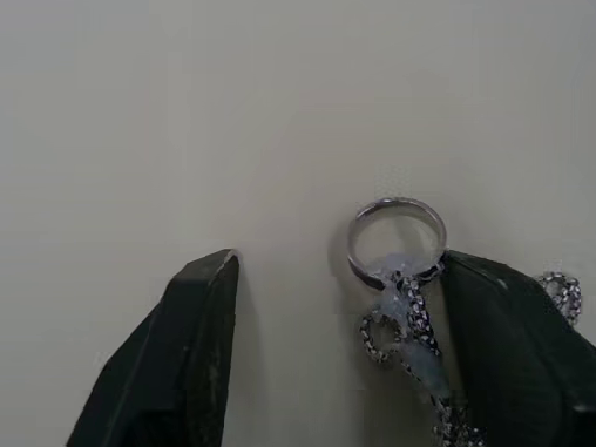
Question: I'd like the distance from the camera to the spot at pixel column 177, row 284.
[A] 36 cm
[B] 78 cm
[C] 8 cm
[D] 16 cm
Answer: C

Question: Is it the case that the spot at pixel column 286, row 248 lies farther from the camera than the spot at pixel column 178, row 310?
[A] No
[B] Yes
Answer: B

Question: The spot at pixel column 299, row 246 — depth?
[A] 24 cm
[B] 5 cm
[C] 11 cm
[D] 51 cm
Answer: C

